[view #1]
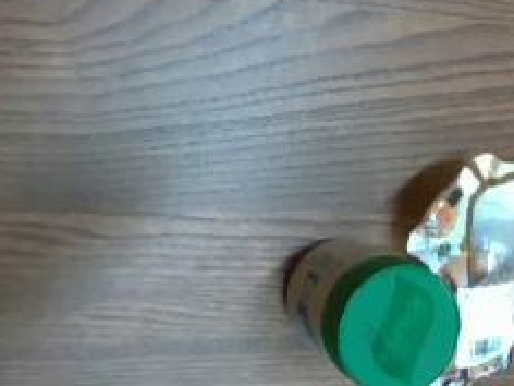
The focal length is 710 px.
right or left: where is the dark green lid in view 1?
right

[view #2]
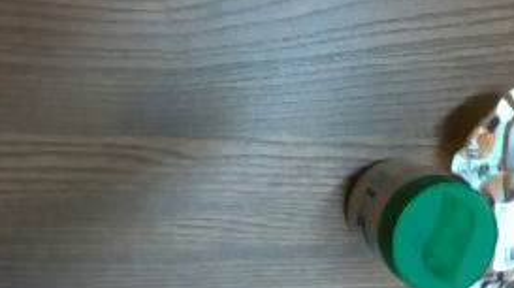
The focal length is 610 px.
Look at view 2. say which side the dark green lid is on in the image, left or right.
right

